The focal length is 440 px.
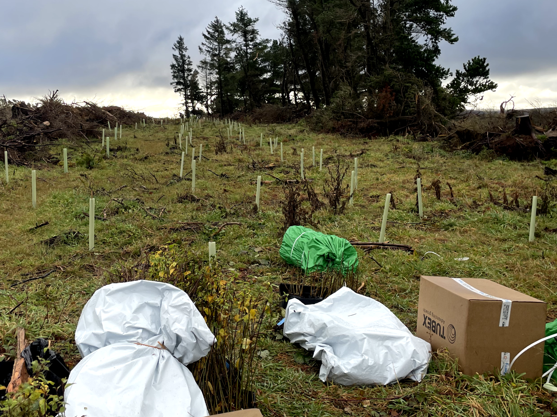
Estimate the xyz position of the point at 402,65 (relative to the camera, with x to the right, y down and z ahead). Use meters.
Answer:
(6.65, -7.75, 24.60)

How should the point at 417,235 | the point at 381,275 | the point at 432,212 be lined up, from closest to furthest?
the point at 381,275, the point at 417,235, the point at 432,212

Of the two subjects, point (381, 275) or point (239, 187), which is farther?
point (239, 187)

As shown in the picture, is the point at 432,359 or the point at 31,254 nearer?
the point at 432,359

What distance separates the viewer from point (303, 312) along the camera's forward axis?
3447 millimetres

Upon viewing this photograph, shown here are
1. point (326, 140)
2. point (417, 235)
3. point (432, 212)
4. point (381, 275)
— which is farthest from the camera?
point (326, 140)

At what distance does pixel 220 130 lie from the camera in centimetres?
2318

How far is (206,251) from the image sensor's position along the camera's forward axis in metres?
5.60

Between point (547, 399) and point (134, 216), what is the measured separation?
20.0 ft

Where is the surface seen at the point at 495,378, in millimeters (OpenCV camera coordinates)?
(1374, 1082, 2938)

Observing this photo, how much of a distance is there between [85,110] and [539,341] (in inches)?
899

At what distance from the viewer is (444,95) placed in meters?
23.0

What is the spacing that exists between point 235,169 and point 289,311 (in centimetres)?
953

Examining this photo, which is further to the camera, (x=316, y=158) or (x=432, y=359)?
(x=316, y=158)

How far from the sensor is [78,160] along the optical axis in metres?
12.2

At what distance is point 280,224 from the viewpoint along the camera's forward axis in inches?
278

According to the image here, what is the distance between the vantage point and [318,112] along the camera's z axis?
25.2m

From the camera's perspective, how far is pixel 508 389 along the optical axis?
8.97 ft

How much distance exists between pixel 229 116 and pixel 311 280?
37.5 metres

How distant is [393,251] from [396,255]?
7.4 inches

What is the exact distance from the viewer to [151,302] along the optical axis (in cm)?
245

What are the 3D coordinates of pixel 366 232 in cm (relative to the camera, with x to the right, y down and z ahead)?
(131, 37, 679)

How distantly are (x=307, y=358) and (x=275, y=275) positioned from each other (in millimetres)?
1807
